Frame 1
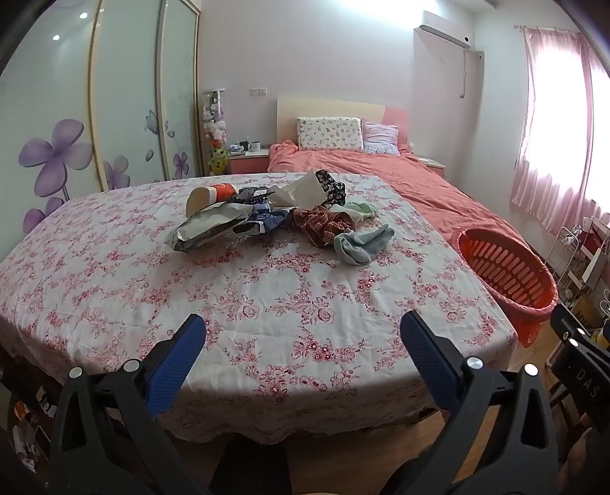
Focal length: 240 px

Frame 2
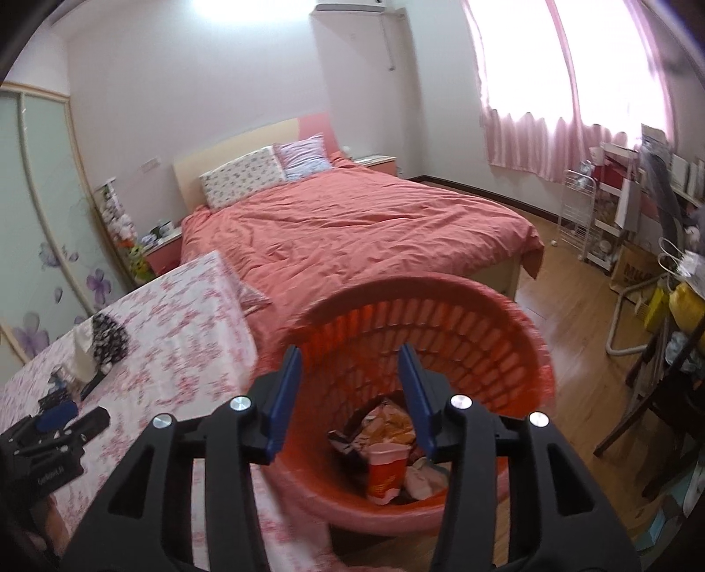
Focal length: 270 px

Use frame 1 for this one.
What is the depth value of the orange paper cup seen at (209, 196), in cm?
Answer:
34.0
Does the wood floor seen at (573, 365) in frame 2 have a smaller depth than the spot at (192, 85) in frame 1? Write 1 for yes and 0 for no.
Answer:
1
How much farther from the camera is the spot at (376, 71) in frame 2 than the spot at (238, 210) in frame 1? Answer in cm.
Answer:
194.5
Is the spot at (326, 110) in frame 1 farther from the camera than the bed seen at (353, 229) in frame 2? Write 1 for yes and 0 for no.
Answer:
1
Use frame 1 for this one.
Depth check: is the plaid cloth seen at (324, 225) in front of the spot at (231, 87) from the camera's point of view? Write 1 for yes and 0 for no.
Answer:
1
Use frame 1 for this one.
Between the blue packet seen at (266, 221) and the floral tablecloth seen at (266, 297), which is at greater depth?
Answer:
blue packet
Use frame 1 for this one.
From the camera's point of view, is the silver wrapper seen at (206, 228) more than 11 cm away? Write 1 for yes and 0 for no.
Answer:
1
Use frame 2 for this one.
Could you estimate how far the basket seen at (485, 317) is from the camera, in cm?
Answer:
28.0
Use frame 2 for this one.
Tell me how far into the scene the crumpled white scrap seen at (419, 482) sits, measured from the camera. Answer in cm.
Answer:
30.6
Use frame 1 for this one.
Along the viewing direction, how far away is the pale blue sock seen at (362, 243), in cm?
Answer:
32.8
